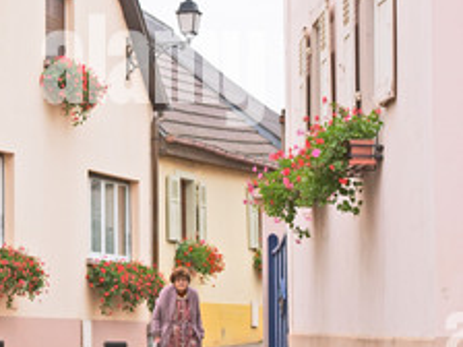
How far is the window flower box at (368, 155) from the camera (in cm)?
1293.8
